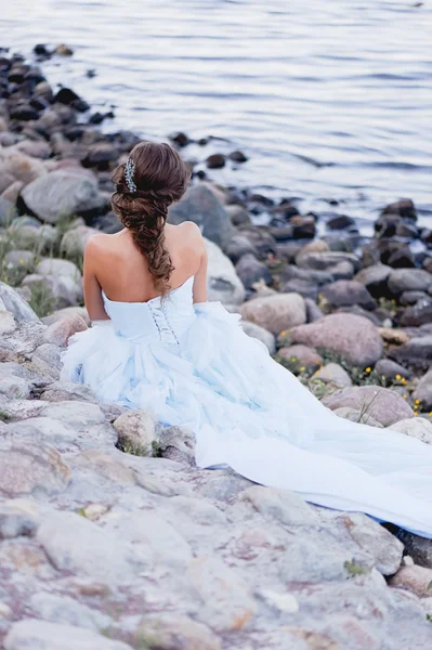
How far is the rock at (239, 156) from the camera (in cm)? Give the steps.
Endpoints: (229, 154), (247, 160)
Actual span ≈ 33.2 cm
Apparent span = √((247 - 229)² + (160 - 154)²) = 19 px
Focal length ≈ 860 px
Depth = focal length · actual span / apparent span = 860 · 33.2 / 19 = 1502.7 cm
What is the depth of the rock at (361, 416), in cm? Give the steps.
Endpoints: (334, 413), (381, 424)
Actual span ≈ 29.7 cm
Apparent span = √((381 - 334)² + (424 - 413)²) = 48 px
Depth = focal length · actual span / apparent span = 860 · 29.7 / 48 = 532.1 cm
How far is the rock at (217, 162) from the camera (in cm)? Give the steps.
Endpoints: (205, 161), (225, 161)
Actual span ≈ 33.3 cm
Apparent span = 225 - 205 = 20 px
Depth = focal length · actual span / apparent span = 860 · 33.3 / 20 = 1431.9 cm
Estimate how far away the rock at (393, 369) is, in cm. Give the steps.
Endpoints: (378, 360), (407, 379)
Actual span ≈ 31.1 cm
Apparent span = √((407 - 378)² + (379 - 360)²) = 35 px
Depth = focal length · actual span / apparent span = 860 · 31.1 / 35 = 764.2 cm
